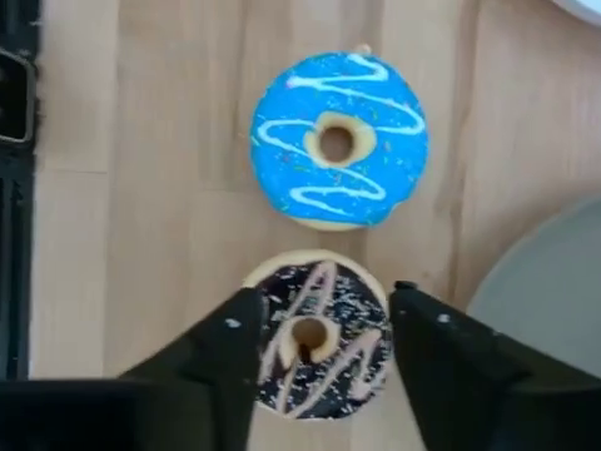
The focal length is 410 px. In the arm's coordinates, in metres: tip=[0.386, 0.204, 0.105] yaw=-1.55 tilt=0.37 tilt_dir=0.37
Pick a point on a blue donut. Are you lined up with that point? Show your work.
Blue donut: at (342, 83)
Where the gripper would land: (332, 264)
Offset right in the picture ≈ 0.005 m
Offset up in the picture ≈ 0.083 m
Picture right, in the arm's axes = (cos(yaw), sin(yaw)) = (cos(-1.55), sin(-1.55)) = (0.021, -1.000)
Picture up, in the arm's axes = (-sin(yaw), cos(yaw)) = (1.000, 0.021)
Move = offset right · picture right + offset up · picture up = 0.005 · (0.021, -1.000) + 0.083 · (1.000, 0.021) = (0.083, -0.003) m
Target = tip + move = (0.386, 0.204) + (0.083, -0.003) = (0.469, 0.201) m
Length of the move = √(0.083² + (-0.003)²) = 0.083 m
Lined up (within 0.02 m)? 0.083 ≥ 0.02, so no
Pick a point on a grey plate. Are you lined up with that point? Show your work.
Grey plate: at (581, 293)
Where the gripper would land: (332, 264)
Offset right in the picture ≈ 0.124 m
Offset up in the picture ≈ -0.015 m
Picture right, in the arm's axes = (cos(yaw), sin(yaw)) = (cos(-1.55), sin(-1.55)) = (0.021, -1.000)
Picture up, in the arm's axes = (-sin(yaw), cos(yaw)) = (1.000, 0.021)
Move = offset right · picture right + offset up · picture up = 0.124 · (0.021, -1.000) + (-0.015) · (1.000, 0.021) = (-0.012, -0.124) m
Target = tip + move = (0.386, 0.204) + (-0.012, -0.124) = (0.374, 0.080) m
Length of the move = √((-0.012)² + (-0.124)²) = 0.125 m
Lined up (within 0.02 m)? 0.125 ≥ 0.02, so no
